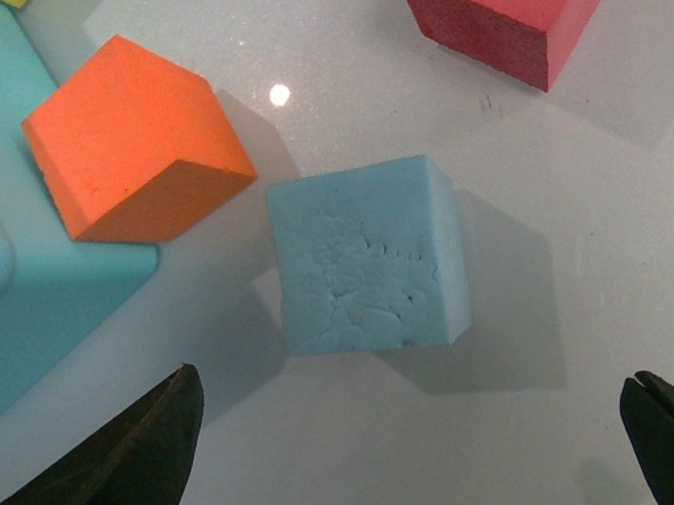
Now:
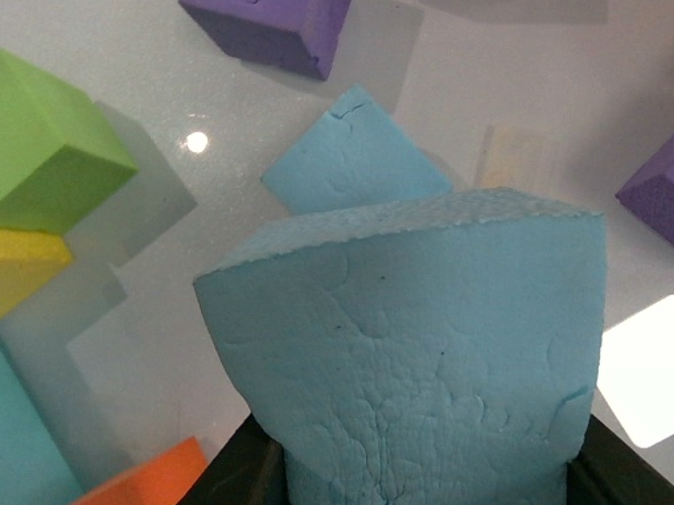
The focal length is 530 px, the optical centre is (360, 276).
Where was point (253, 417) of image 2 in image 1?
on the gripper
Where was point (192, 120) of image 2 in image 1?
out of view
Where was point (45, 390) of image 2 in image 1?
[65, 70]
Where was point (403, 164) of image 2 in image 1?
out of view
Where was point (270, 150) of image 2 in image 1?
out of view
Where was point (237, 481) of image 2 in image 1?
on the gripper
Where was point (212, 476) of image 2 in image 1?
on the gripper
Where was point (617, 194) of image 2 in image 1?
out of view
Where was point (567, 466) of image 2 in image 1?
on the gripper
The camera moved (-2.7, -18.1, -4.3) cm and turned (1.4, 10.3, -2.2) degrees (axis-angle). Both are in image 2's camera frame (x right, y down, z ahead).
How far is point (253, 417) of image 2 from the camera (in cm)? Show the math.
Same point in image 1: it moves with the camera, so can't triangulate
Depth by eye ≈ 8.1 cm
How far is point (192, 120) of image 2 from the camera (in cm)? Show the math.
Same point in image 1: out of view, so can't triangulate
Depth by eye ≈ 29.4 cm
